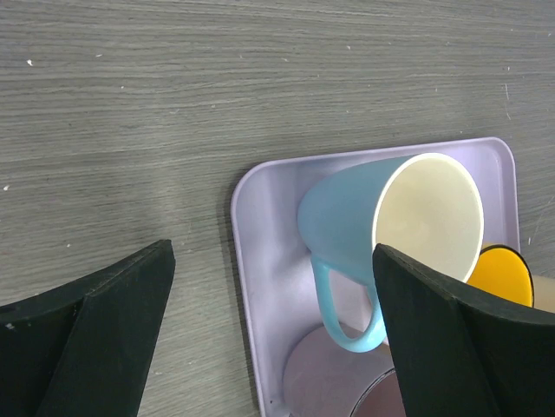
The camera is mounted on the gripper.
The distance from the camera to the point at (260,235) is 9.8 inches.
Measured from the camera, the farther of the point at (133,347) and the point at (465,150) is the point at (465,150).
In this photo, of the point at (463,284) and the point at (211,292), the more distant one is the point at (211,292).
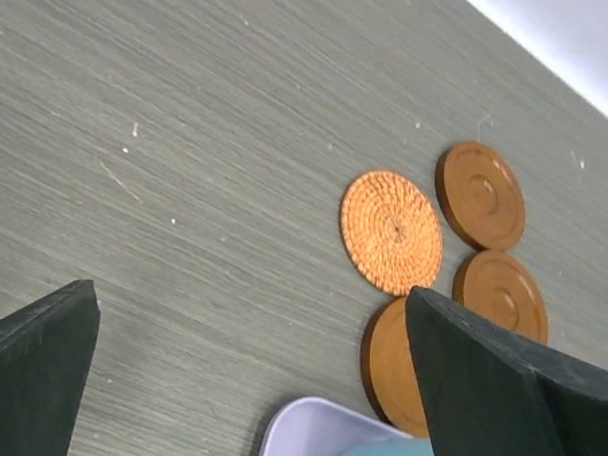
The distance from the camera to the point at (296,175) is 16.0 inches.
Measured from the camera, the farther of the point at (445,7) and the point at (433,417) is the point at (445,7).
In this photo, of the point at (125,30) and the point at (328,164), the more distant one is the point at (328,164).
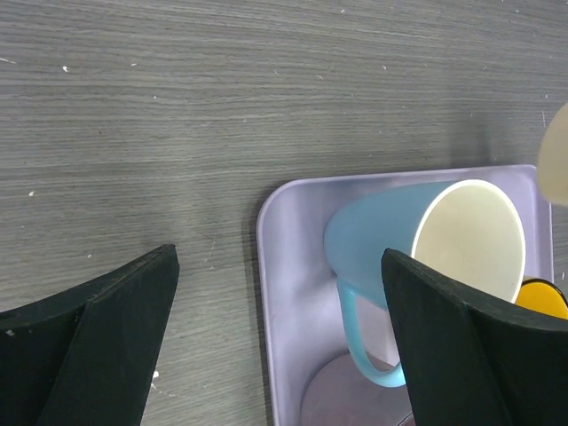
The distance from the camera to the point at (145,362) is 4.5 inches.
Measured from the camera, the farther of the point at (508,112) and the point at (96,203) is the point at (508,112).
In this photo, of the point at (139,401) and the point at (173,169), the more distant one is the point at (173,169).
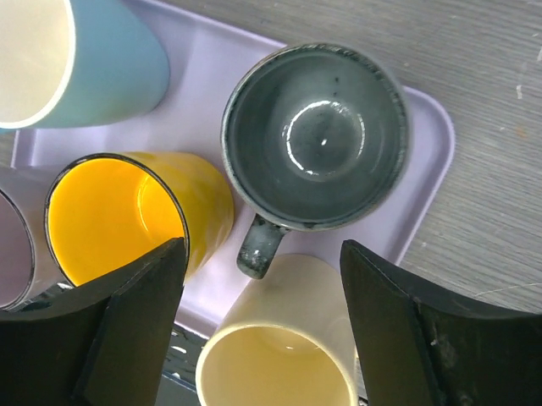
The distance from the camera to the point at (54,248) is 6.9 inches.
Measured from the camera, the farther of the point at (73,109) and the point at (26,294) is the point at (26,294).
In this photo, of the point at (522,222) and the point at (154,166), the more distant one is the point at (522,222).
